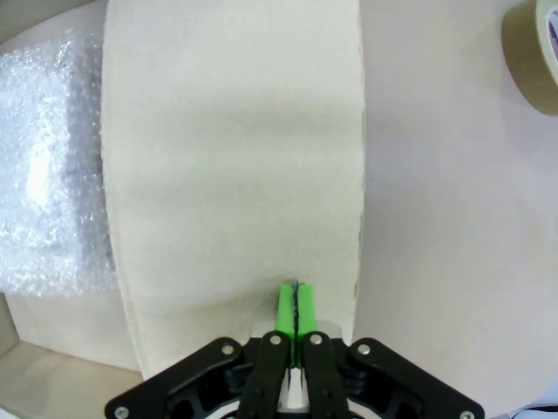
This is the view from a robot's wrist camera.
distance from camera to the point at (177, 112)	0.114 m
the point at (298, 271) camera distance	0.133 m
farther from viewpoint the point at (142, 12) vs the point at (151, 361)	the point at (151, 361)
